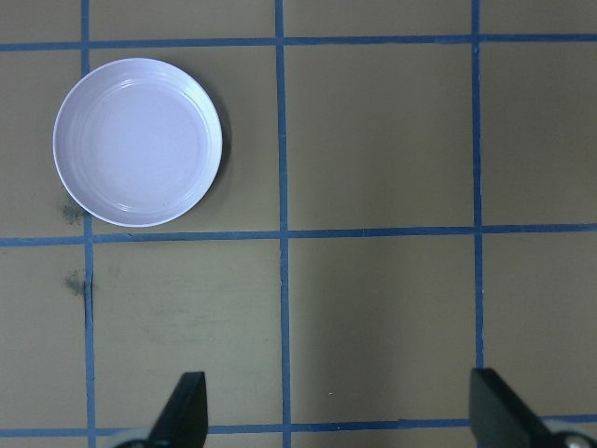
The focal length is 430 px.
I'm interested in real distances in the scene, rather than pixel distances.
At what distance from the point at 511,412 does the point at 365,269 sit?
1.364ft

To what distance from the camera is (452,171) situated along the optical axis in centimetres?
53.3

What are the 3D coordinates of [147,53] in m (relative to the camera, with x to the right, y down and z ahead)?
(-0.192, -0.207, 0.530)

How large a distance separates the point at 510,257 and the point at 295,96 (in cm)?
33.2

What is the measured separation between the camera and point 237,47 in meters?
0.53

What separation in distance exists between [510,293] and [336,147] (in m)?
0.28

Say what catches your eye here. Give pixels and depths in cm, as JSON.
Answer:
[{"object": "lavender plate", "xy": [138, 142], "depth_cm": 52.7}]

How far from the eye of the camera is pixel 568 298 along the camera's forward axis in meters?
0.53

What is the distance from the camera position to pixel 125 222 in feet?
1.66

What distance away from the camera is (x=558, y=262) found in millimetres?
533

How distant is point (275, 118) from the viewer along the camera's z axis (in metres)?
0.53

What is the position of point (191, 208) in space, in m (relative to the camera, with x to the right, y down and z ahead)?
(-0.138, -0.016, 0.530)

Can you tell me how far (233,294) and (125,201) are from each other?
0.17 metres

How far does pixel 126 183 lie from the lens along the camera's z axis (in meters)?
0.53

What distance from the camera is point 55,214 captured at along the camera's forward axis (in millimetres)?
528
